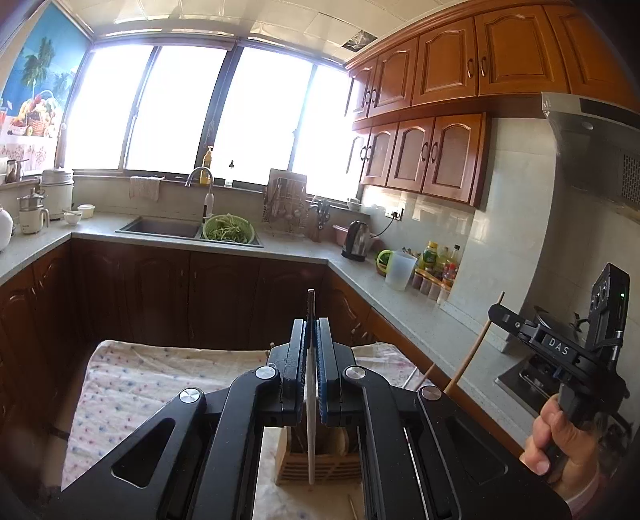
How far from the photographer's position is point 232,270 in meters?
1.191

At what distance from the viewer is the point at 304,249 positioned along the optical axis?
1421mm

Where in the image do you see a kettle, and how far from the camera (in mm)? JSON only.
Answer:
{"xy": [356, 242], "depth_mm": 1431}

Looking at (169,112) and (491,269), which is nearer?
(491,269)

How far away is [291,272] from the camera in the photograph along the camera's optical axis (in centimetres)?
129.8

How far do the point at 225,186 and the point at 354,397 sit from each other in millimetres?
1732

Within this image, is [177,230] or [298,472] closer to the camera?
[298,472]

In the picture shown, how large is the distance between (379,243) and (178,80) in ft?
6.674

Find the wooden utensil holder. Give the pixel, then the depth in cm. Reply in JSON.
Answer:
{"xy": [320, 466], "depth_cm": 24.0}

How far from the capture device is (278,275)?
1282 mm

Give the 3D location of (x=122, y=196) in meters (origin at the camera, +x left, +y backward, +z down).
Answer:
(1.271, -1.301, -0.454)

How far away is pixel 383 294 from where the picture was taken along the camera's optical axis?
3.260ft

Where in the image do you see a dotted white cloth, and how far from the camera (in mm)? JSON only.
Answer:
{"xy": [132, 384], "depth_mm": 348}

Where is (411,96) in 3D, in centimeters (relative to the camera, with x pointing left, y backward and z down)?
(-52.5, -96.8, -84.5)

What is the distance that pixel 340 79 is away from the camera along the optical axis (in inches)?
66.81

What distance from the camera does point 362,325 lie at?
98.4 centimetres

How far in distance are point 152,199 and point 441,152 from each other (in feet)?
5.663

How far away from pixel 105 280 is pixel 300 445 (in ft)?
4.173

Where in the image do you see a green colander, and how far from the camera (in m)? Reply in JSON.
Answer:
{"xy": [228, 230], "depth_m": 1.361}

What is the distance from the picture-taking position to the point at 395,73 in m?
1.065

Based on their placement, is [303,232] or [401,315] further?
[303,232]

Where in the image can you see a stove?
(524, 384)

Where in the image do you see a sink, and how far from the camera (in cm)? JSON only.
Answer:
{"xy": [164, 228], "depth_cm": 133.3}
